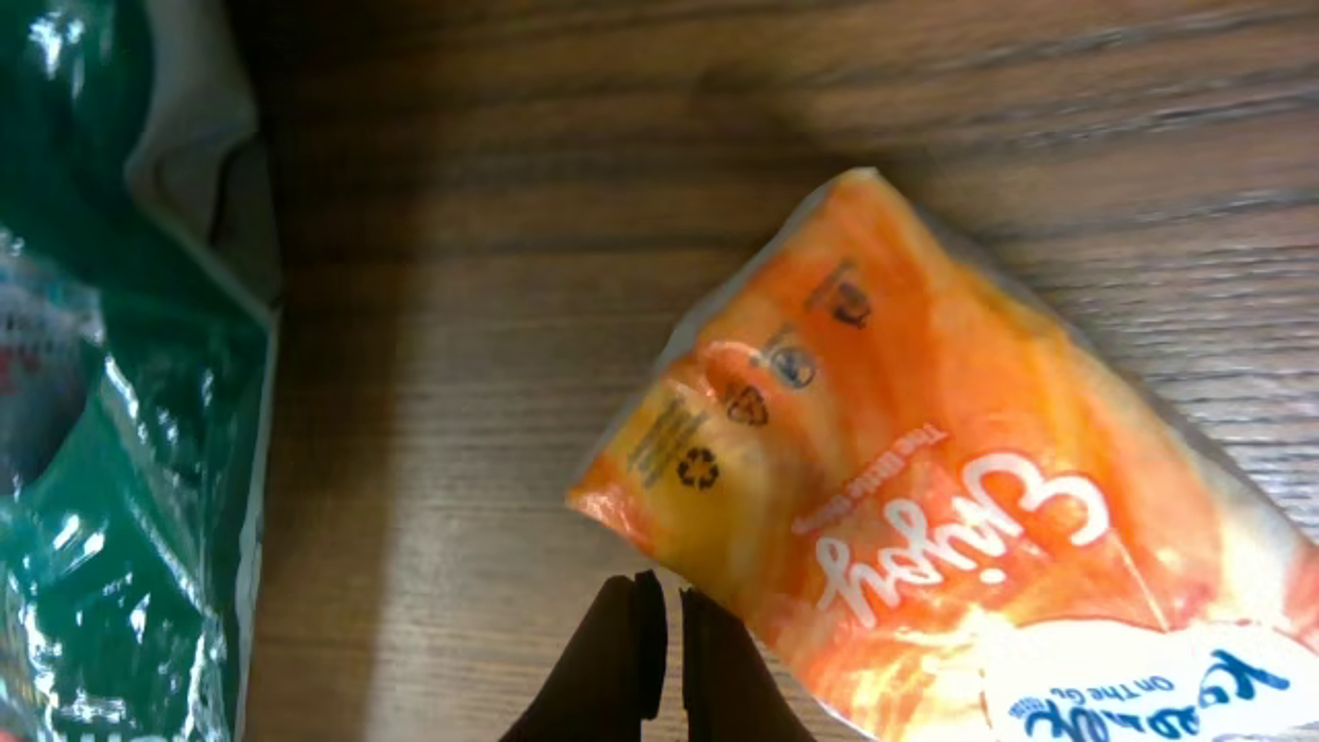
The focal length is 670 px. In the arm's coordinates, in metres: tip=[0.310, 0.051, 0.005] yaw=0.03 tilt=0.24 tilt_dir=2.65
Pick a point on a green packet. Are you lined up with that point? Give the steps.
Green packet: pixel (139, 266)
Where the gripper would land: (673, 553)
Offset right in the picture ≈ -0.061 m
Offset up in the picture ≈ 0.050 m
Picture right, in the arm's axes = (cos(yaw), sin(yaw)) = (cos(0.03), sin(0.03)) = (1.000, 0.030)
Picture up, in the arm's axes = (-sin(yaw), cos(yaw)) = (-0.030, 1.000)
Move = offset right * picture right + offset up * picture up = -0.061 * (1.000, 0.030) + 0.050 * (-0.030, 1.000) = (-0.062, 0.048) m
New position = tip + move = (0.310, 0.051) + (-0.062, 0.048) = (0.248, 0.099) m
Distance to move = sqrt((-0.062)^2 + 0.048^2) = 0.078 m
Lined up (within 0.02 m)? 0.078 >= 0.02, so no
